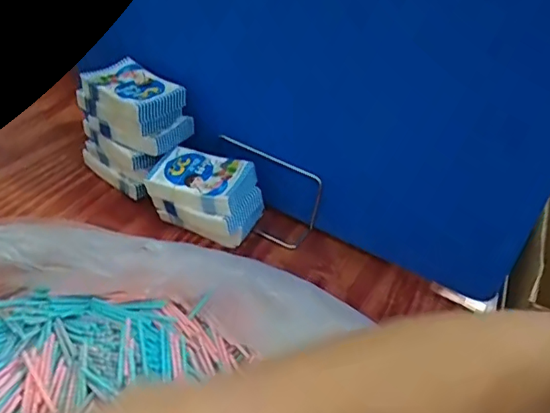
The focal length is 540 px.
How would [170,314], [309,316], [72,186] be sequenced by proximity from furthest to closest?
[72,186] > [170,314] > [309,316]

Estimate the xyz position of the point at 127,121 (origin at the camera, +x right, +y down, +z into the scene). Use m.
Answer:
(-0.166, -0.095, 0.599)

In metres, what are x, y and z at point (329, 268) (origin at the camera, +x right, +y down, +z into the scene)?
(0.062, 0.070, 0.605)

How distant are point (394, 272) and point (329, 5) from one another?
301 millimetres

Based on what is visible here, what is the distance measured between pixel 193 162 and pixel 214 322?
0.205 m

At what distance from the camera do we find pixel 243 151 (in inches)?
25.46

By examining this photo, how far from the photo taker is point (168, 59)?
2.443ft

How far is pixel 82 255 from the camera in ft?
1.458

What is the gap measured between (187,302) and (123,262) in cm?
7.9

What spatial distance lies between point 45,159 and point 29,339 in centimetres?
33.8

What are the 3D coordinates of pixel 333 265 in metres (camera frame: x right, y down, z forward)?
(0.066, 0.068, 0.609)

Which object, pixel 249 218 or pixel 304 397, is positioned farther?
pixel 249 218

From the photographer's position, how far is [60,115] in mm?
798

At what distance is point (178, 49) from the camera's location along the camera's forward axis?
2.369 feet

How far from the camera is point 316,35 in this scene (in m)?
0.494

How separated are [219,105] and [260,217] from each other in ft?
0.556

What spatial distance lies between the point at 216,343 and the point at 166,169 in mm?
225

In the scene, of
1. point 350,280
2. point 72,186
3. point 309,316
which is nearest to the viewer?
point 309,316

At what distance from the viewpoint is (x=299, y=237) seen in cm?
63.9

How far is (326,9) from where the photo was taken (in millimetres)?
461

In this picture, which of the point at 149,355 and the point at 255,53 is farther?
the point at 255,53

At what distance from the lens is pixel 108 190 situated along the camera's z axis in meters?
0.667

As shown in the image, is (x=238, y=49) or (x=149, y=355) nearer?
(x=149, y=355)
